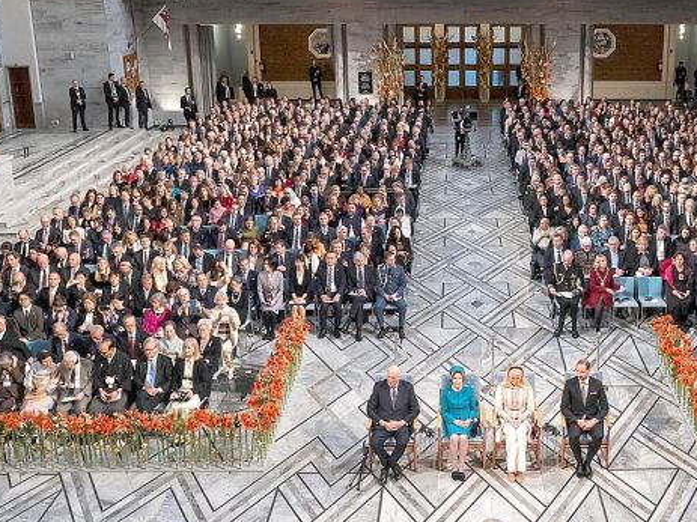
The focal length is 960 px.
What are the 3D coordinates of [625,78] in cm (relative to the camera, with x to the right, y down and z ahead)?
(981, -649, 3300)

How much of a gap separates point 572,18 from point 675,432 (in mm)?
20720

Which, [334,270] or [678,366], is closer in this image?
[678,366]

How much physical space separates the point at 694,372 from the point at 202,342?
17.2 ft

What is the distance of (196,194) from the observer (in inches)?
622

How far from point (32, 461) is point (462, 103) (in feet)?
82.4

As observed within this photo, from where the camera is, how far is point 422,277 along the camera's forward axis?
48.5ft

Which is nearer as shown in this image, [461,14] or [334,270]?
[334,270]

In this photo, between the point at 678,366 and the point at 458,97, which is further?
the point at 458,97

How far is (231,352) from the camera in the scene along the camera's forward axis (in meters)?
11.2

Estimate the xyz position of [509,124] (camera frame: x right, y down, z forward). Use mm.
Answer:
(3829, -3266, 22517)

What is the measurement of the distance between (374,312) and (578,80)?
19.0 m

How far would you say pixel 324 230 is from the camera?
14002 mm

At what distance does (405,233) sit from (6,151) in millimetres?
11623

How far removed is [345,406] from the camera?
34.7 feet

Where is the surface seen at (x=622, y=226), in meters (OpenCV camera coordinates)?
(4.13, -0.52, 14.06)

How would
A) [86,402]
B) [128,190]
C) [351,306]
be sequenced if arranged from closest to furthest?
[86,402] → [351,306] → [128,190]

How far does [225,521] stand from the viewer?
27.9 ft

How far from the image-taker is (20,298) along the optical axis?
459 inches

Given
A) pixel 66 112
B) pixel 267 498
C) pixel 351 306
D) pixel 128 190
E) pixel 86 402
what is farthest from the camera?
pixel 66 112

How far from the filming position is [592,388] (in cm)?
871

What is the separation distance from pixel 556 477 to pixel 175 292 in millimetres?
5126

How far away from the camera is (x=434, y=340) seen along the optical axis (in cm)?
1228
